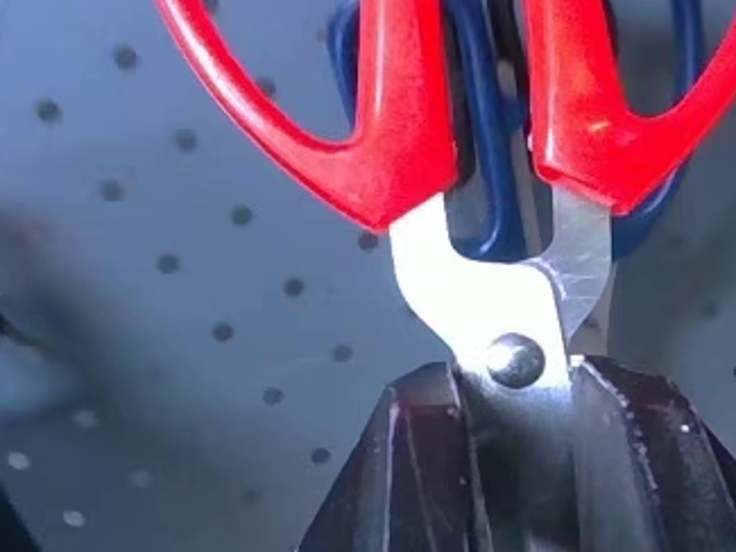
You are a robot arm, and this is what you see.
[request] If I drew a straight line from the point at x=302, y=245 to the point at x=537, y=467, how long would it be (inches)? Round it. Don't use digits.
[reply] Six inches.
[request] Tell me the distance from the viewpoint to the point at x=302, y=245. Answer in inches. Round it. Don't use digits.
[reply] Ten inches.
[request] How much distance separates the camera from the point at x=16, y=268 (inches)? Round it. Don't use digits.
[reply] Ten inches.
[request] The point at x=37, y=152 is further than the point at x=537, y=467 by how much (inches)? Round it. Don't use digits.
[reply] Five inches.
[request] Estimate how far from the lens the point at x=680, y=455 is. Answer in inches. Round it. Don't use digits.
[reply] Three inches.
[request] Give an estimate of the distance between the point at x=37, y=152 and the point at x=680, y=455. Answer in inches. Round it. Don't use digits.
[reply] Eight inches.
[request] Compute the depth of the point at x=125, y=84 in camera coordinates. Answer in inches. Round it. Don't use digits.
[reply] Nine inches.
